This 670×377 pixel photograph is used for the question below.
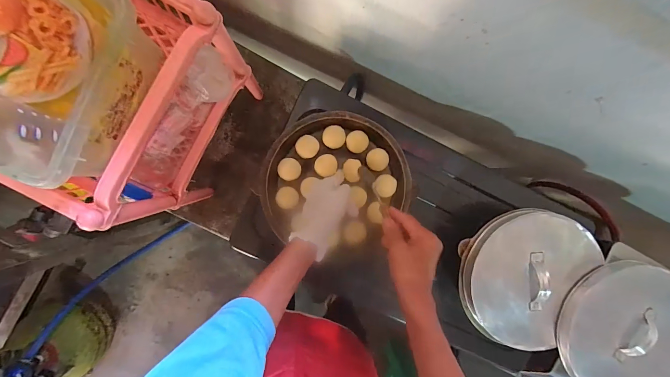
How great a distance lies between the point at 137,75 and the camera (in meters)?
0.350

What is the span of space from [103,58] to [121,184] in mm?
125

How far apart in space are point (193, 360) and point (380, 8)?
0.542 metres

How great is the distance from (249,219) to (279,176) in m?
0.127

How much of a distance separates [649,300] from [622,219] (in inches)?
17.84

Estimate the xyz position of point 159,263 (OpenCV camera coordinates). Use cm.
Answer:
(-63.5, 27.0, 110.5)

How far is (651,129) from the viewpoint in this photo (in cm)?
53.4

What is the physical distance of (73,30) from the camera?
0.251 m

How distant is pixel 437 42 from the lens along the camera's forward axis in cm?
52.3

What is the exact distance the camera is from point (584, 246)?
557 millimetres

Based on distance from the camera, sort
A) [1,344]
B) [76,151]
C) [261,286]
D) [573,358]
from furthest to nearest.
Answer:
[1,344], [573,358], [261,286], [76,151]

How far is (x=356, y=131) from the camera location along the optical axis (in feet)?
1.831

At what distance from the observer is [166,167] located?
0.514 meters

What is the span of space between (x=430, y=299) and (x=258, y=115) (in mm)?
519

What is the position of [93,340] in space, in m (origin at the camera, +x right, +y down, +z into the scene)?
(-0.760, 0.478, 0.961)

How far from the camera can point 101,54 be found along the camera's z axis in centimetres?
28.5

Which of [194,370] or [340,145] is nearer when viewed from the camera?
[194,370]

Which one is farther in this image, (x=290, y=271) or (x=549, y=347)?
(x=549, y=347)

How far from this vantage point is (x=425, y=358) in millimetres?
364

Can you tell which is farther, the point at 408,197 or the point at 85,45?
the point at 408,197

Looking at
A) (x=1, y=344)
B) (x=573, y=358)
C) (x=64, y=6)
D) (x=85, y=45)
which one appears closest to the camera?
(x=64, y=6)

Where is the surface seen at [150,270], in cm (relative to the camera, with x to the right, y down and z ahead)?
(-66.5, 29.7, 110.2)

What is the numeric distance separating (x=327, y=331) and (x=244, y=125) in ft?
1.731
